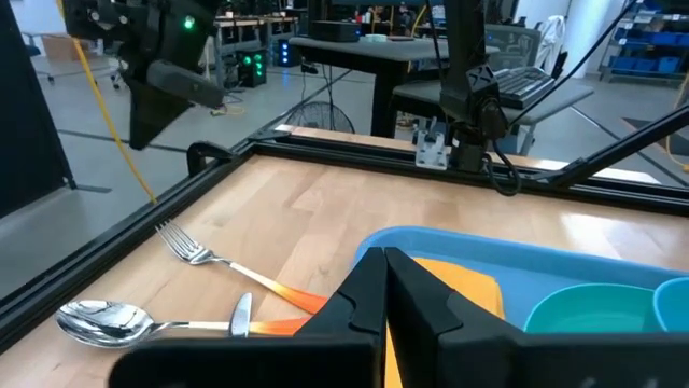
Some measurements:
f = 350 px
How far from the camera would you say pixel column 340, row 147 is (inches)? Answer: 24.8
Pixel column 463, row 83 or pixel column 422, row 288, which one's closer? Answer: pixel column 422, row 288
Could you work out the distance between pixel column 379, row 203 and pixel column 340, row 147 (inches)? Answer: 7.2
